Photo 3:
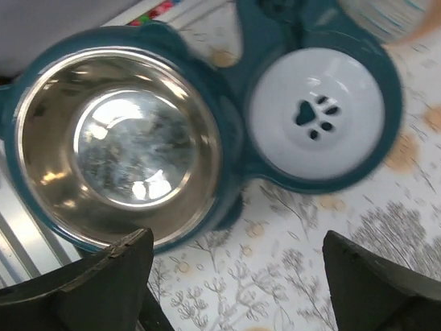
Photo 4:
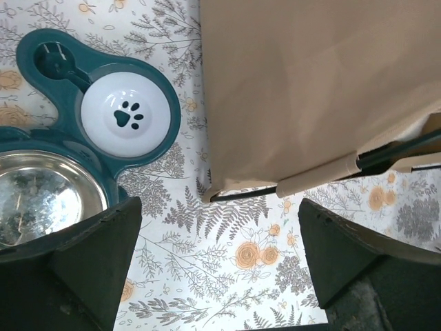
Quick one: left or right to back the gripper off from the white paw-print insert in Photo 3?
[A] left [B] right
A
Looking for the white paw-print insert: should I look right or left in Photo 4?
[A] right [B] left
B
